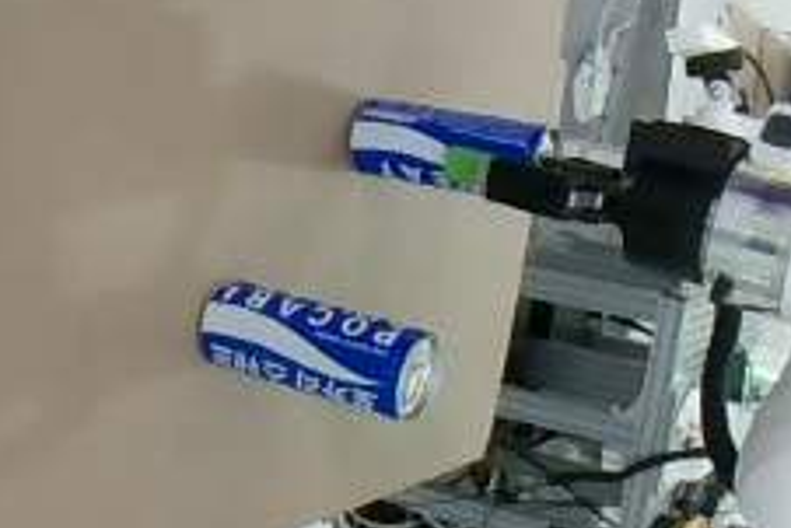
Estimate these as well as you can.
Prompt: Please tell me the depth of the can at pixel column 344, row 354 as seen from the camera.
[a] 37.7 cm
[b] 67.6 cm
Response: b

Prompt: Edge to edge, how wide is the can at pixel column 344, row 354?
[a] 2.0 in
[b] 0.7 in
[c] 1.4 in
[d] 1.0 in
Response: a

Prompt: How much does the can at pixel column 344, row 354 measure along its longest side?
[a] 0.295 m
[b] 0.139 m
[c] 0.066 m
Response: b

